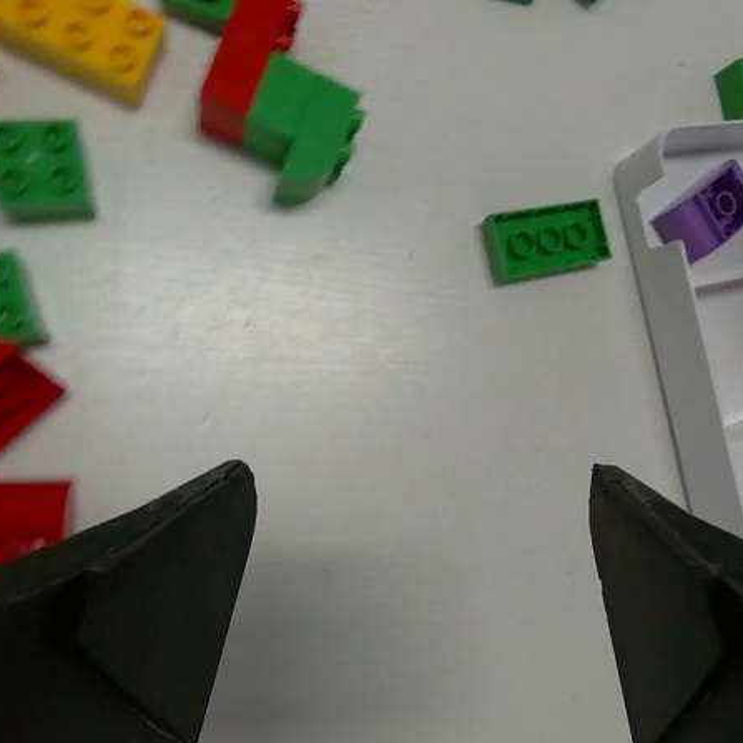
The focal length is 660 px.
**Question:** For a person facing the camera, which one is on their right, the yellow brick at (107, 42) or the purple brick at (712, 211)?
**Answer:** the yellow brick

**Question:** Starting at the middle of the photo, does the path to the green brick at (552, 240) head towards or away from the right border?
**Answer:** towards

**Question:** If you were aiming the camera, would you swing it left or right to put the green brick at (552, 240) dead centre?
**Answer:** right

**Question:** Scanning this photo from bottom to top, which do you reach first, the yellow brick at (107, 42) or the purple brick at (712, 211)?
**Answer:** the purple brick

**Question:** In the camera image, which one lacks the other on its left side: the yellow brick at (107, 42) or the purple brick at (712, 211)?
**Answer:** the yellow brick

